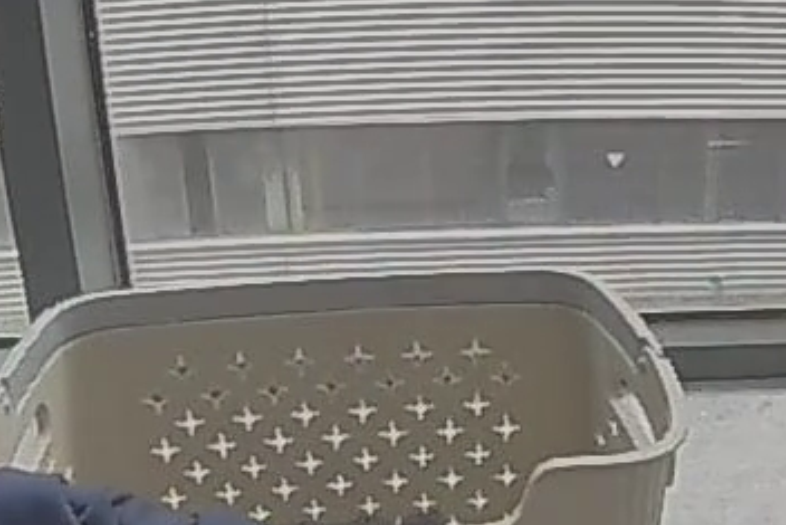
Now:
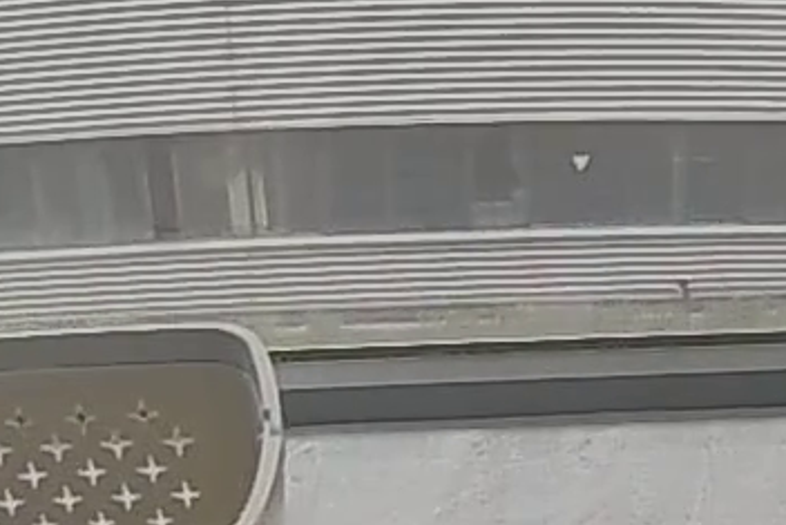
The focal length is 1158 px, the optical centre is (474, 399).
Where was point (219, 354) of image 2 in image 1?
[557, 294]
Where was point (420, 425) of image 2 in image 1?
hidden
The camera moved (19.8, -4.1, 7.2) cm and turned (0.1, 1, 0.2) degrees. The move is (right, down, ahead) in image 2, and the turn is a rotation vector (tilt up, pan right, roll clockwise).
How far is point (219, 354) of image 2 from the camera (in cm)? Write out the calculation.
In image 1: (557, 294)
Lens distortion: small
Without the rotation = (557, 294) rotated by (-0.1, -1, -0.2) degrees = (536, 296)
Parallax in x = 536 - 219 = 317 px
Pixels from centre = 536 - 474 = 62 px
Depth = (focal length * move right - pixels from centre * move ahead) / parallax = (1158 * 19.8 - 62 * 7.2) / 317 = (22928.4 - 446.4) / 317 = 22482 / 317 = 70.9 cm
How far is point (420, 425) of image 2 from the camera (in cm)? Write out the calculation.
In image 1: hidden, so can't triangulate
Estimated depth ≈ 130.9 cm
